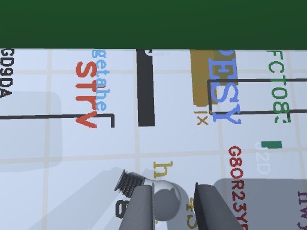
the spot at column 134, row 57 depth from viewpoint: 5.0 in
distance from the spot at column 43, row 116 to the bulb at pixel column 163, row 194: 3.1 in
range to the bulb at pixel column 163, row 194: 3.9 in
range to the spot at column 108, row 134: 4.7 in
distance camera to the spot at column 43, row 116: 4.6 in
